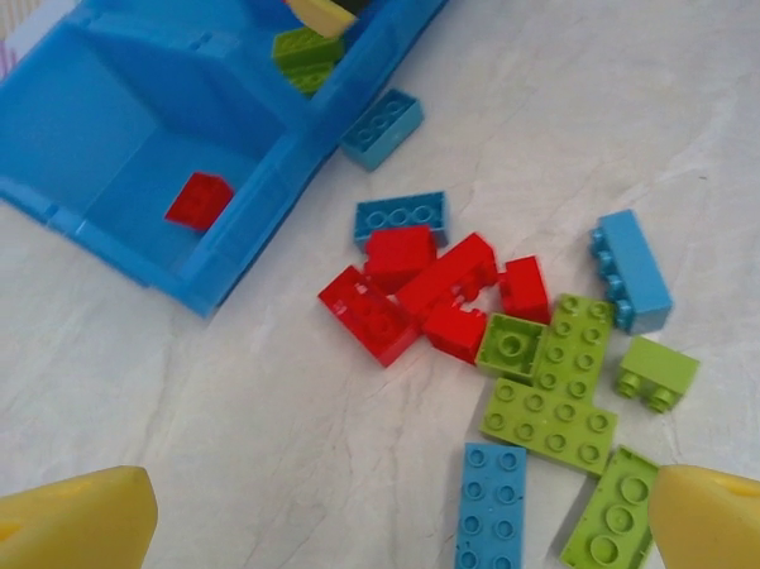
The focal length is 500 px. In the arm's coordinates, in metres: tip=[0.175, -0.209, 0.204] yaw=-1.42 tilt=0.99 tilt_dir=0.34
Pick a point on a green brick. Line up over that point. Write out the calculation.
Green brick: pixel (608, 546)
Going straight down, the gripper lands at: (496, 545)
Error right in the picture ≈ 0.051 m
Error up in the picture ≈ -0.002 m
Picture right, in the arm's axes = (cos(yaw), sin(yaw)) = (cos(-1.42), sin(-1.42)) = (0.150, -0.989)
Picture up, in the arm's axes = (-sin(yaw), cos(yaw)) = (0.989, 0.150)
Move = error right × picture right + error up × picture up = 0.051 × (0.150, -0.989) + (-0.002) × (0.989, 0.150) = (0.006, -0.051) m
New position = tip + move = (0.175, -0.209) + (0.006, -0.051) = (0.181, -0.260) m
Distance to move = √(0.006² + (-0.051)²) = 0.051 m
Already lined up (within 0.02 m)? 0.051 ≥ 0.02, so no
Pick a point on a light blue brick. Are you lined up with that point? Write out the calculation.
Light blue brick: pixel (395, 116)
Going straight down, the gripper lands at: (496, 545)
Error right in the picture ≈ -0.046 m
Error up in the picture ≈ 0.296 m
Picture right, in the arm's axes = (cos(yaw), sin(yaw)) = (cos(-1.42), sin(-1.42)) = (0.150, -0.989)
Picture up, in the arm's axes = (-sin(yaw), cos(yaw)) = (0.989, 0.150)
Move = error right × picture right + error up × picture up = -0.046 × (0.150, -0.989) + 0.296 × (0.989, 0.150) = (0.286, 0.090) m
New position = tip + move = (0.175, -0.209) + (0.286, 0.090) = (0.461, -0.119) m
Distance to move = √(0.286² + 0.090²) = 0.300 m
Lined up (within 0.02 m)? 0.300 ≥ 0.02, so no
